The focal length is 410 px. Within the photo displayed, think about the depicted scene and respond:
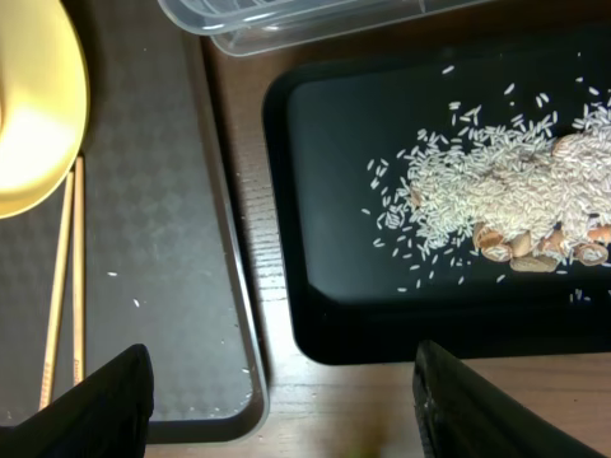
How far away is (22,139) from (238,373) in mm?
233

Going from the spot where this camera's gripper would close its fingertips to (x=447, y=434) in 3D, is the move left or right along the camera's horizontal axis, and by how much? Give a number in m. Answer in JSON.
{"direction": "right", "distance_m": 0.034}

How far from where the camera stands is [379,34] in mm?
239

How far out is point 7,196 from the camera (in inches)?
10.84

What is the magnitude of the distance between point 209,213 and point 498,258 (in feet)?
0.645

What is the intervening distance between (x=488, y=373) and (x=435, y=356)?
0.901 ft

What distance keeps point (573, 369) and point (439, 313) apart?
0.112 meters

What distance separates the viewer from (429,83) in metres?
0.248

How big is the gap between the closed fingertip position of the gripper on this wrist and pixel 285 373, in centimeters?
24.9

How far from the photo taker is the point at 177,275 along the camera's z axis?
0.299 m

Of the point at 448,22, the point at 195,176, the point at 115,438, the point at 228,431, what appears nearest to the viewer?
the point at 115,438

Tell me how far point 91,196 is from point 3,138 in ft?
0.225

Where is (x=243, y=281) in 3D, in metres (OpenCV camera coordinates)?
(-0.045, 0.038, 0.293)

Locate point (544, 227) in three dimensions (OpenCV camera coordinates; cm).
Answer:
(15.0, -0.1, 27.1)

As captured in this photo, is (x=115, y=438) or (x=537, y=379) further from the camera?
(x=537, y=379)

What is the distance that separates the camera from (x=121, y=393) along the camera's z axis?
7.5 cm

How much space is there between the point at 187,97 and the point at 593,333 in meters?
0.303

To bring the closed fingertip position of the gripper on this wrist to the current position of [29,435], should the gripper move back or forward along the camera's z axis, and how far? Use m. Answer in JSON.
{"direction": "back", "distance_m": 0.040}

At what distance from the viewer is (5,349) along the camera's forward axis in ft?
1.080

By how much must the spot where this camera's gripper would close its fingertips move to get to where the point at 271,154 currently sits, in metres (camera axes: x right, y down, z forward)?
(-0.014, -0.081, 0.160)

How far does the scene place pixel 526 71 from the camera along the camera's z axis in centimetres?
24.5

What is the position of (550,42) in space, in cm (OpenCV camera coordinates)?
(13.6, -10.4, 23.9)

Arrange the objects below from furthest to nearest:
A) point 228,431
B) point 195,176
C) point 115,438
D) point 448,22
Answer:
point 228,431 > point 195,176 > point 448,22 > point 115,438

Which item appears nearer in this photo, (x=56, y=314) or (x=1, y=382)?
(x=56, y=314)

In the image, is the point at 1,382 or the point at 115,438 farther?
the point at 1,382

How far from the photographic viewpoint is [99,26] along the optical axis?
241mm

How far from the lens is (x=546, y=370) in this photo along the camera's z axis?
1.049 feet
